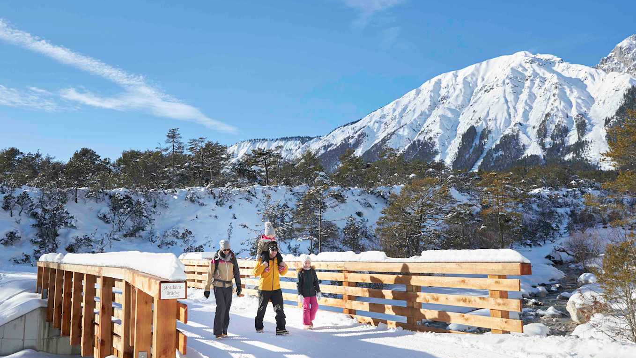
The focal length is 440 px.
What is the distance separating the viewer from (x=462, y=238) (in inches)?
1154

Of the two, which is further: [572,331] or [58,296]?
[572,331]

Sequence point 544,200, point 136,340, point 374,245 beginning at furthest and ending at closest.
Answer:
point 544,200, point 374,245, point 136,340

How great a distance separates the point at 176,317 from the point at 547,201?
46.1 m

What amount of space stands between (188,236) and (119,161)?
741 inches

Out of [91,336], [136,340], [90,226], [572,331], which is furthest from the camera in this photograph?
[90,226]

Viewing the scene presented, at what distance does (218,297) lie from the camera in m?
6.94

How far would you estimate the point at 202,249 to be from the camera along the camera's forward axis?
2612 centimetres

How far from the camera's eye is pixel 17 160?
118 ft

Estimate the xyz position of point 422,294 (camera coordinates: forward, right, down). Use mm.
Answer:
(6972, 1668, 1848)

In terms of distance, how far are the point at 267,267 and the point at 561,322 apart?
39.7ft

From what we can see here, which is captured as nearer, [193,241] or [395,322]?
[395,322]

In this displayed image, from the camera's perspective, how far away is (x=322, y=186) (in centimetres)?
2793

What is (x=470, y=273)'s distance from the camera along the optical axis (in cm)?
645

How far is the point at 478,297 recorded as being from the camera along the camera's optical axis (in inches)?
249

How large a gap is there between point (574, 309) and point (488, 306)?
35.9 ft

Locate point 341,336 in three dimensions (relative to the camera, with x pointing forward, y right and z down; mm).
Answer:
(6772, 366, 2436)

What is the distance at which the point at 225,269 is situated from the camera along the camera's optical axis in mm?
7075

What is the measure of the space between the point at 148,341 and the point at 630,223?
66.7ft

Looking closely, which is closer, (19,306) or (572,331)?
(19,306)

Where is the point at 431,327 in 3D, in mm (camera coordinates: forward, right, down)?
(7131, 1850, 2424)

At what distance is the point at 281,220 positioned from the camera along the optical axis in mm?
29210

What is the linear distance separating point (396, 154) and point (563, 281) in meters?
28.0
